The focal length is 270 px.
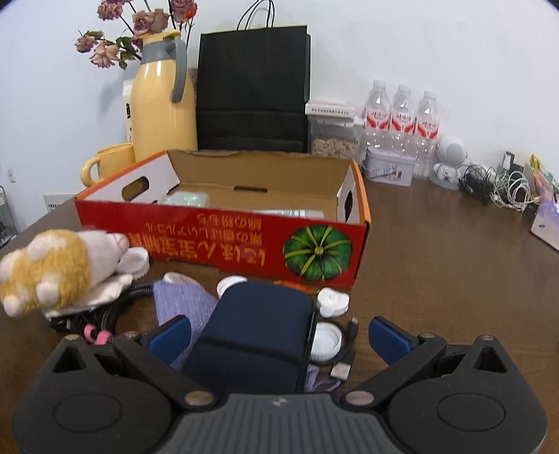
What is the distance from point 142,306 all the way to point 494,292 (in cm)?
38.0

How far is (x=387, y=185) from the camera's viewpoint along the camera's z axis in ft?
1.75

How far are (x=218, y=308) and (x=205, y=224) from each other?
86 millimetres

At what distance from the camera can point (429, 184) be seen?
1.902ft

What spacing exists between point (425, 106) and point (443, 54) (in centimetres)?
16.8

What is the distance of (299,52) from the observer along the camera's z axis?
479mm

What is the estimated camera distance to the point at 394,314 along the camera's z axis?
21.9cm

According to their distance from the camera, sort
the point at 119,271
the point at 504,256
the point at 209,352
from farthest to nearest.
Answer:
1. the point at 504,256
2. the point at 119,271
3. the point at 209,352

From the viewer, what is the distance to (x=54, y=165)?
87.7cm

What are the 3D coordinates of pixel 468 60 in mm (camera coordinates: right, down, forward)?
(478, -445, 476)

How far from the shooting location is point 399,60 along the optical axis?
53.4cm

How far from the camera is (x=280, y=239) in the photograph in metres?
0.23

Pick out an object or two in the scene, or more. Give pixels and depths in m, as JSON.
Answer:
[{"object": "brown wooden bench", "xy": [445, 264], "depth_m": 0.291}, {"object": "red cardboard box", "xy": [221, 234], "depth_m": 0.241}, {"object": "navy zipped pouch", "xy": [254, 334], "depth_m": 0.156}]

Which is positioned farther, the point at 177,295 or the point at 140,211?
the point at 140,211

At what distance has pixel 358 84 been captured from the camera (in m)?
0.59

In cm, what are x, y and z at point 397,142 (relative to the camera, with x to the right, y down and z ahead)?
(27.5, -20.4, 58.1)

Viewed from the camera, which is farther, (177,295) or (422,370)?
(177,295)

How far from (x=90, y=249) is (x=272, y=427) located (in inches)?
7.86
